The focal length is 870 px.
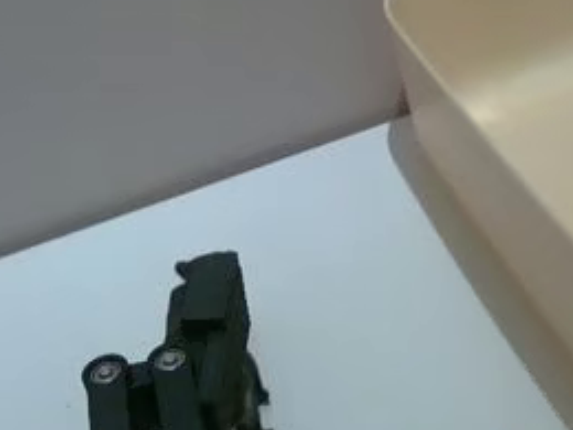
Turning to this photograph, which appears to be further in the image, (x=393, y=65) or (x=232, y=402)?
(x=393, y=65)

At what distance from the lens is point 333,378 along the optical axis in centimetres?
30.0

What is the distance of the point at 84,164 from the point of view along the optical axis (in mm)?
370

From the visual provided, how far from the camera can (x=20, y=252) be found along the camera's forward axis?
35.8 centimetres

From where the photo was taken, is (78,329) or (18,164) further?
(18,164)

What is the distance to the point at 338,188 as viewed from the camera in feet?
1.220

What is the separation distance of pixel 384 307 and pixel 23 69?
0.163 meters

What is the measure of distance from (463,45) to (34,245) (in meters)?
0.201

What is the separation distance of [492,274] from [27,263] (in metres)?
0.179

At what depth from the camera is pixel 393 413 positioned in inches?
11.31

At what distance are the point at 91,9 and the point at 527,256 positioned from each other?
0.184 meters

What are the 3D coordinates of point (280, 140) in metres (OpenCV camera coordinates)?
(-0.002, -0.034, 0.394)

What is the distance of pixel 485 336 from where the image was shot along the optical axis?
30.5 cm

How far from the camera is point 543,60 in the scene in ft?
1.243

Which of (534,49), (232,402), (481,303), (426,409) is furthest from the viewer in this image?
(534,49)

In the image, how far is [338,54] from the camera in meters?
0.376

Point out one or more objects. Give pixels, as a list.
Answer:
- black toy (243, 395)

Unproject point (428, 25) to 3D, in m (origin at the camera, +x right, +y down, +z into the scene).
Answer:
(0.057, -0.077, 0.342)
